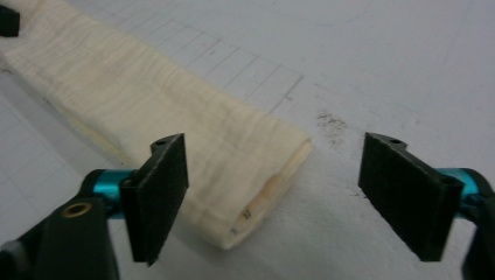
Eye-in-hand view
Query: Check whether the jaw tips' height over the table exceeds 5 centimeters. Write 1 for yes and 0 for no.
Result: 0
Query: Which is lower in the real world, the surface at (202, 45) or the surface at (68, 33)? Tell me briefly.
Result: The surface at (202, 45) is lower.
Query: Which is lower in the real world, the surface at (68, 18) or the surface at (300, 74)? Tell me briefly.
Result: The surface at (300, 74) is lower.
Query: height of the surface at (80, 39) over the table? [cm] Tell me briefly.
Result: Its height is 2 centimeters.
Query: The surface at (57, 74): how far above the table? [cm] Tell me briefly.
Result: It's 2 centimeters up.
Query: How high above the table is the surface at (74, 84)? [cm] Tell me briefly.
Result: It's 2 centimeters up.
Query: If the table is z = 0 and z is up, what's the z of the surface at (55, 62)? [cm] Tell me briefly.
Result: It's 2 centimeters up.
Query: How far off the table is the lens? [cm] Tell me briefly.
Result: The camera is at 13 centimeters.
